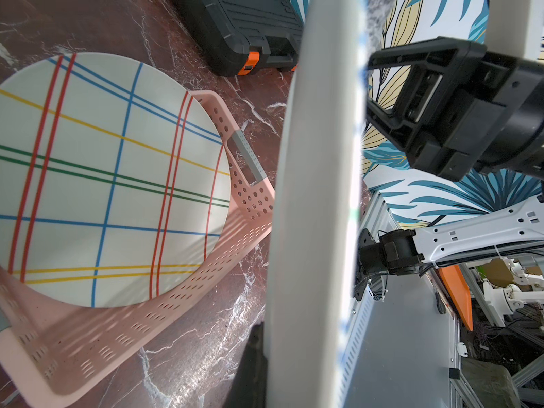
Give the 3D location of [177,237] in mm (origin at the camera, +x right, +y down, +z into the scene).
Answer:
(-125, 42, 306)

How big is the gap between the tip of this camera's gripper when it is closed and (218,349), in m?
0.262

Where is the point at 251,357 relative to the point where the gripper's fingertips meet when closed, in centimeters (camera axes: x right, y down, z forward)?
(-0.7, -0.4, -2.2)

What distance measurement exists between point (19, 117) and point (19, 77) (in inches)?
1.15

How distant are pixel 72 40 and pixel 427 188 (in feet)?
2.906

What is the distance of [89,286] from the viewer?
0.229m

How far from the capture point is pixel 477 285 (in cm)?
108.9

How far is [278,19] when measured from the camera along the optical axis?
0.574 m

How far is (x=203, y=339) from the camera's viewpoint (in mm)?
301

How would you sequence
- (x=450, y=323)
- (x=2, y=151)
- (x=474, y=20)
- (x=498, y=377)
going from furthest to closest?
(x=498, y=377) → (x=450, y=323) → (x=474, y=20) → (x=2, y=151)

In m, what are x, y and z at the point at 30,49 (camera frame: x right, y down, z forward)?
(-0.297, -0.178, 0.281)

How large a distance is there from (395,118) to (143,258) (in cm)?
29.0

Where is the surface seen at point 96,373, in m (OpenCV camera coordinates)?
(-0.135, 0.121, 0.176)

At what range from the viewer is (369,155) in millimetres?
770

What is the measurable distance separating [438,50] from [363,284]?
1.656ft

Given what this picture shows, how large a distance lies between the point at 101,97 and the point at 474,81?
31.0 cm

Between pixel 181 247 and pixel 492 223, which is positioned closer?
pixel 181 247

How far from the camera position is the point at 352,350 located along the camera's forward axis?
466 millimetres

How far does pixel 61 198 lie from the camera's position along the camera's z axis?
0.698 ft

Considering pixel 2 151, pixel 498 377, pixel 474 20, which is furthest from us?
pixel 498 377

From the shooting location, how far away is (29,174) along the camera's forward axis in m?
0.196

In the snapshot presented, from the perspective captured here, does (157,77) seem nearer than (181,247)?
Yes

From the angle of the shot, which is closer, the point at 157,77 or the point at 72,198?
the point at 72,198

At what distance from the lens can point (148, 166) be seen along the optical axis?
272 millimetres

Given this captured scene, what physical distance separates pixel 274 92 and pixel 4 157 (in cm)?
52.3

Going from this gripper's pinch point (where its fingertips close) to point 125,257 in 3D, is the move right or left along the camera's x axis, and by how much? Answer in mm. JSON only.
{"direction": "left", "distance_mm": 165}

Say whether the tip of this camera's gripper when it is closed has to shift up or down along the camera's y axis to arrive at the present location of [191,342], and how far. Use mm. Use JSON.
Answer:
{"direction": "down", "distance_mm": 115}
